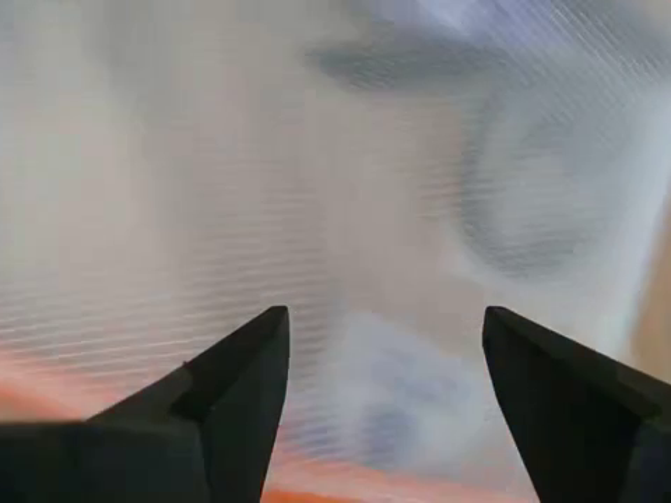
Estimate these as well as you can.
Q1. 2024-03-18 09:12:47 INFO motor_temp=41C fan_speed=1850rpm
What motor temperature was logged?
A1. 41 °C

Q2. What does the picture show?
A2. A very blurry close-up of a pale, translucent-looking material with fine ridges or mesh, seen between two dark gripper fingers.

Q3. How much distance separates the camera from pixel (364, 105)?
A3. 6.5 inches

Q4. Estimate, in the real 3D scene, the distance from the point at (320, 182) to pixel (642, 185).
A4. 5.2 inches

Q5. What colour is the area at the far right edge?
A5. Tan or light brown.

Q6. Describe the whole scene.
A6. Two black gripper fingers reach in from the bottom corners over a blurry, whitish-grey material with a fine lined texture. There is an orange-red band along the lower edge and a tan area at the right. A dark grey smudge and a faint curved shape show near the top right.

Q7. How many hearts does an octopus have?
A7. An octopus has three hearts.

